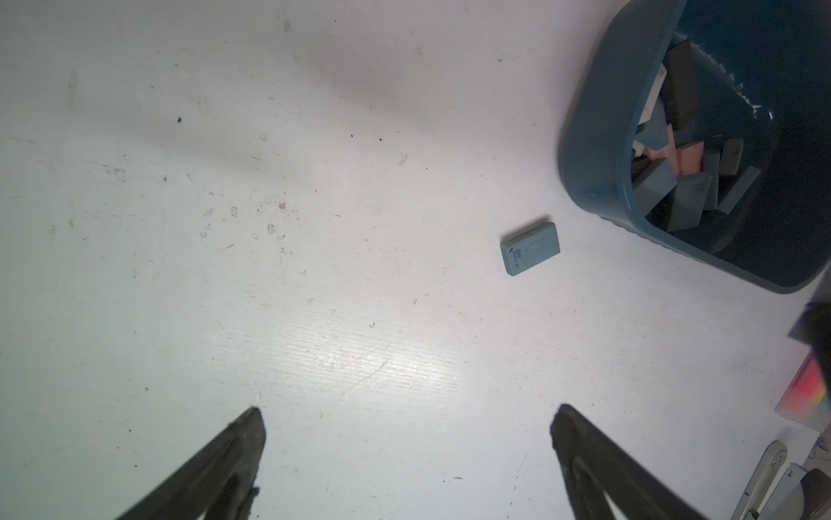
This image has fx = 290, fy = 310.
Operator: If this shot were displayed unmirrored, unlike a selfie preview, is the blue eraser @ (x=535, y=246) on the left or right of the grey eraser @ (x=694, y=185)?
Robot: Left.
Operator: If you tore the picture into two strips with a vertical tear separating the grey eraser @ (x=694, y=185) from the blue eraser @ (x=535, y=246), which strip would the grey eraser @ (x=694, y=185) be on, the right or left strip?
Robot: Right.
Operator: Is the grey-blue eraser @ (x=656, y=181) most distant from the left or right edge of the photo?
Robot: Left.
